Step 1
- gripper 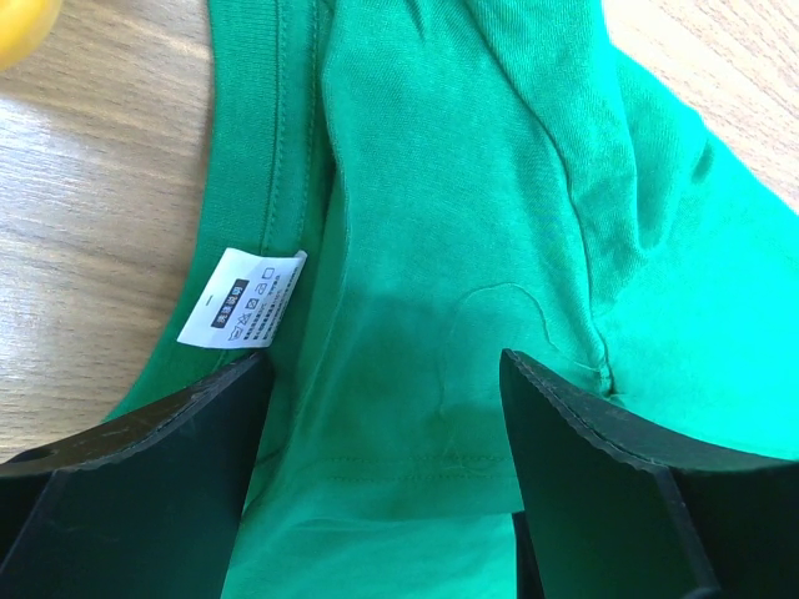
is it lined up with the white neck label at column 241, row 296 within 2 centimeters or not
Nope.
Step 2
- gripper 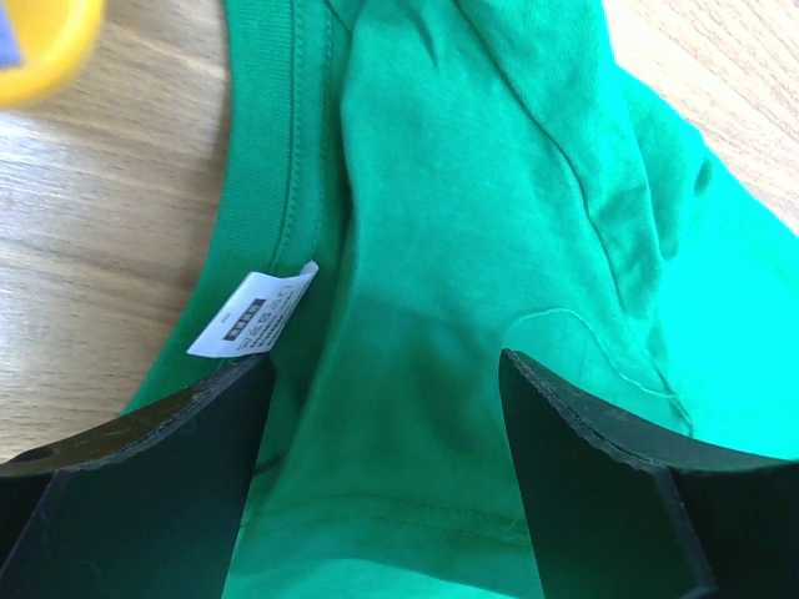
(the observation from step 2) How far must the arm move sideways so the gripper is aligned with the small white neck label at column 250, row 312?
Left: 3.3 centimeters.
